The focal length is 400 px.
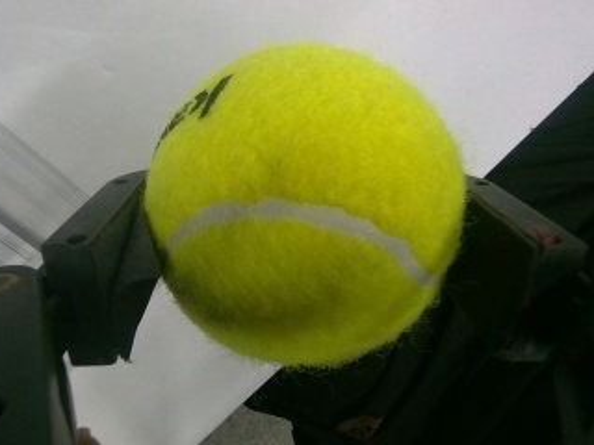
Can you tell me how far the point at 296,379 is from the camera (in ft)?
1.013

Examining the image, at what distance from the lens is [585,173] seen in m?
0.305

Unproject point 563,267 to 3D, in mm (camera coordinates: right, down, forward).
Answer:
(50, 8, 77)

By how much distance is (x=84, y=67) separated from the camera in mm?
161

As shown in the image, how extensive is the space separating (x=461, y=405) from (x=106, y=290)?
1.004 ft

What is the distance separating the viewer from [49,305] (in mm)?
69

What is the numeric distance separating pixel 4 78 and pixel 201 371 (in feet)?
0.536

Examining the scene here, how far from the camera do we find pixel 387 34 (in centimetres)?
19.8

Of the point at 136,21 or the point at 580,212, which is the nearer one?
the point at 136,21

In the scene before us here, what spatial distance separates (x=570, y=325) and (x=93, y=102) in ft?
0.581

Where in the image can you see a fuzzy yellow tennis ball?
(305, 199)

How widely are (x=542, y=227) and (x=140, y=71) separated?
15.8 centimetres

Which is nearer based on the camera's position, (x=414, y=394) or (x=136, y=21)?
(x=136, y=21)

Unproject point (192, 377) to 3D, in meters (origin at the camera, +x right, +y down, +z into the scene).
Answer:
(-0.056, 0.083, 0.213)

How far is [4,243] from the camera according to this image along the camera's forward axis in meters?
0.168

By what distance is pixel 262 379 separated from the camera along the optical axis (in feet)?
0.743

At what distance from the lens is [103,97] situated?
0.544ft

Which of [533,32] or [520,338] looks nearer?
[520,338]
